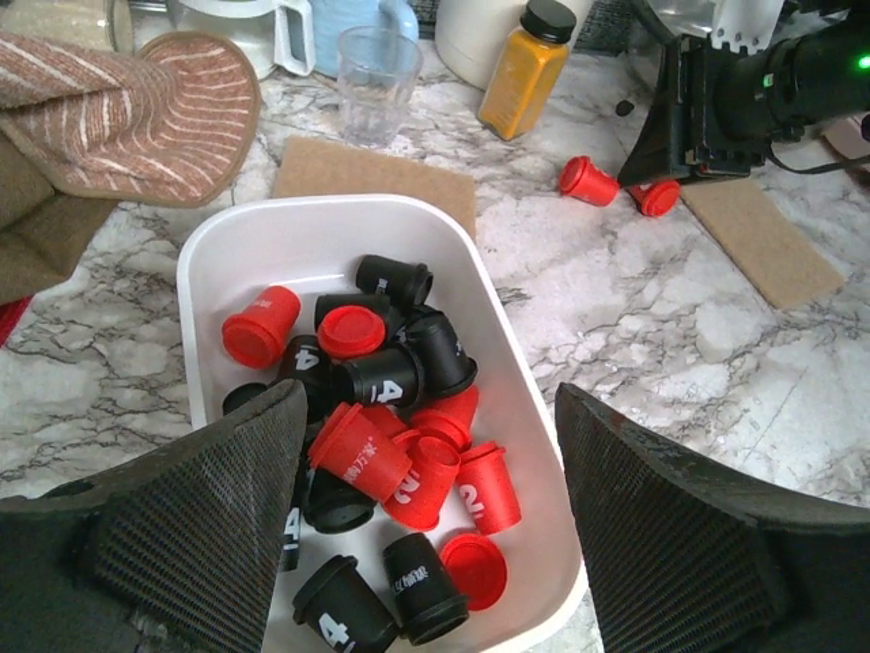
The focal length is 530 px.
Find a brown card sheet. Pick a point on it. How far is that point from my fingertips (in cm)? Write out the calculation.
Where the fingertips would meet: at (412, 392), depth ≈ 15.0 cm
Brown card sheet: at (318, 166), depth ≈ 39.4 cm
Ahead = object depth - fingertip depth = 39.4 - 15.0 = 24.4 cm
Right of the fingertips ≈ -8.0 cm
Down from the fingertips ≈ -13.8 cm
Total distance = √(ahead² + right² + down²) = √(24.4² + (-8.0)² + (-13.8)²) = 29.2 cm
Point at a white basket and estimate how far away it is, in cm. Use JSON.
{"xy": [303, 244], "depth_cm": 32.3}
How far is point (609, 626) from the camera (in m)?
0.103
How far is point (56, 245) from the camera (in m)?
0.312
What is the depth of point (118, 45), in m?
0.375
